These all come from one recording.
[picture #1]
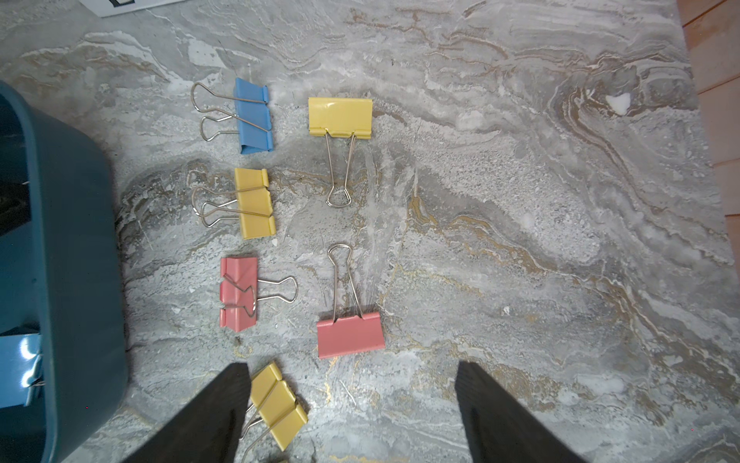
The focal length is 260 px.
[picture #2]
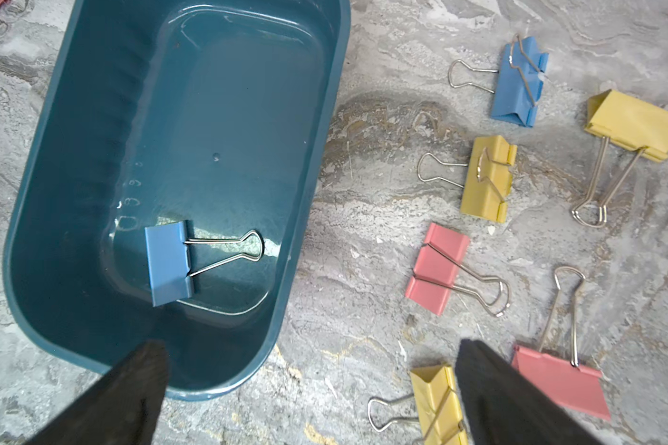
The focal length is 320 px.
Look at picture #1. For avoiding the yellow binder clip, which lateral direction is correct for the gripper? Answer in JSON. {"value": "right"}
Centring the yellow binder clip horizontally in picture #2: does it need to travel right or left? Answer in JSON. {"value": "left"}
